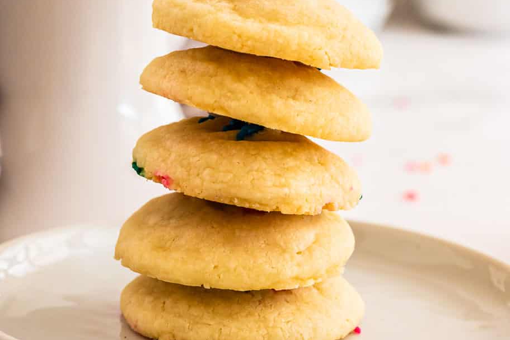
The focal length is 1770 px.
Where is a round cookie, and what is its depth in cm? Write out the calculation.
Pixel: (241, 315)
Endpoints: (122, 313), (360, 317)
Apparent size = sqrt((360 - 122)**2 + (317 - 313)**2) = 238 px
True size ~ 6.7 cm
Distance from the camera = focal length * true size / apparent size = 1770 * 6.7 / 238 = 49.8 cm
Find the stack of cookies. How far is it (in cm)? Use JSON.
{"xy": [248, 170], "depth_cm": 48.5}
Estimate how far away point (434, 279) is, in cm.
55.6
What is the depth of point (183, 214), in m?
0.504
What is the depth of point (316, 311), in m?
0.498
